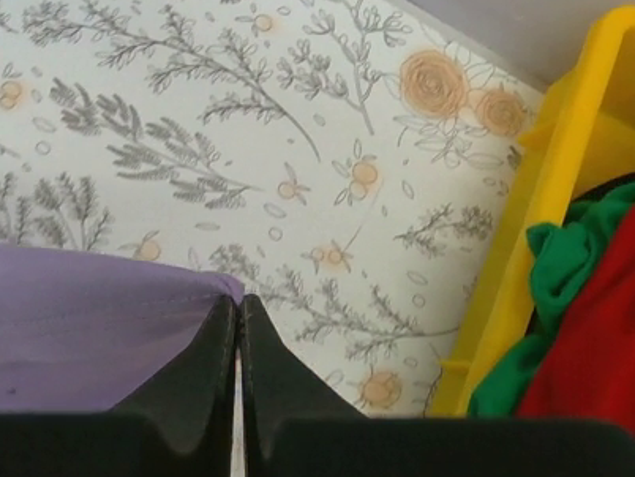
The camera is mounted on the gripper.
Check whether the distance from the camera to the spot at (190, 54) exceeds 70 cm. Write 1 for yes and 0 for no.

0

